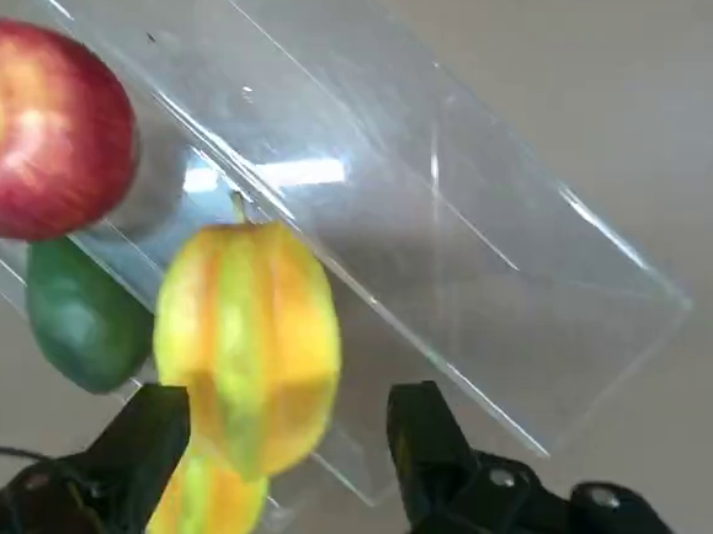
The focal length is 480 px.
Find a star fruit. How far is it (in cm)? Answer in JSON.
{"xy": [248, 346], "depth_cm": 16.8}
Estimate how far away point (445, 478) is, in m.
0.10
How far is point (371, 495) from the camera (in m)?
0.33
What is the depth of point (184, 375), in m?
0.17
